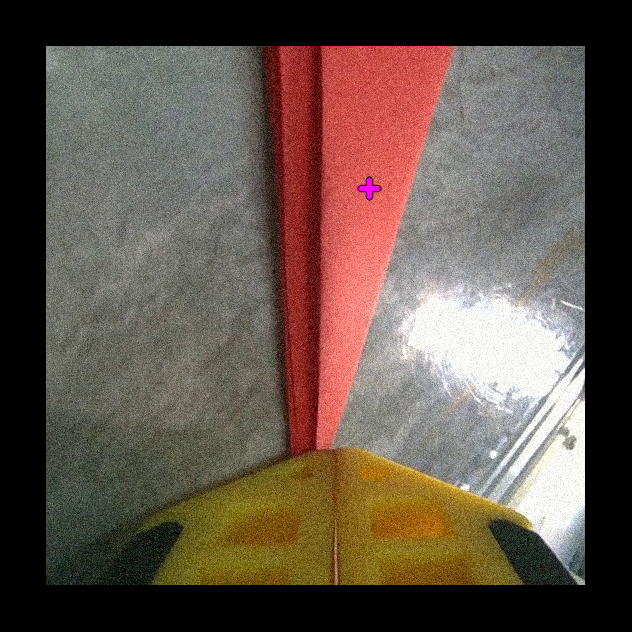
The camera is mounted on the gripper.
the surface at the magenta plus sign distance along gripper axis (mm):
9
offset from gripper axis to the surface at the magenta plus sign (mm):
right: 6 / up: 54
